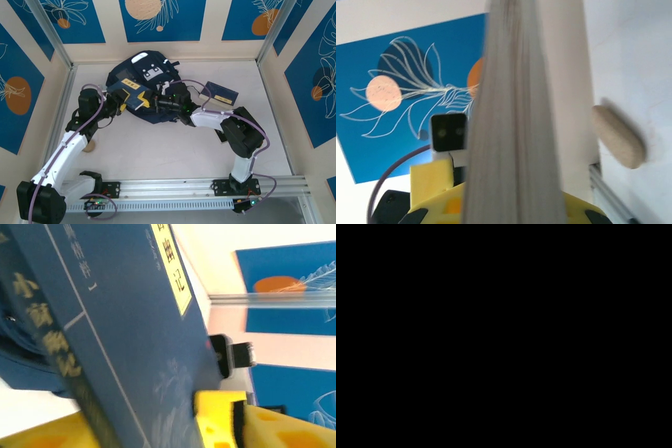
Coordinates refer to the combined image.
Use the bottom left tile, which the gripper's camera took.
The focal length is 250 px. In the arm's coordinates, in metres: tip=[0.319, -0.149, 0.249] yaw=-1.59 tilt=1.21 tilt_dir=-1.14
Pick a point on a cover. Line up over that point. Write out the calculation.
Cover: at (112, 332)
Where the gripper would land: (159, 415)
Error right in the image ≈ -0.021 m
Error up in the image ≈ 0.034 m
Image right, in the arm's axes = (cos(yaw), sin(yaw)) = (cos(-1.59), sin(-1.59)) = (-0.019, -1.000)
Image up, in the arm's axes = (-sin(yaw), cos(yaw)) = (1.000, -0.019)
Move = error right * image right + error up * image up = -0.021 * (-0.019, -1.000) + 0.034 * (1.000, -0.019) = (0.034, 0.020) m
Goal = tip + move = (0.319, -0.149) + (0.034, 0.020) = (0.353, -0.129) m
Length of the move = sqrt(0.034^2 + 0.020^2) = 0.039 m
Lined up to begin with (within 0.02 m)? 0.039 >= 0.02, so no
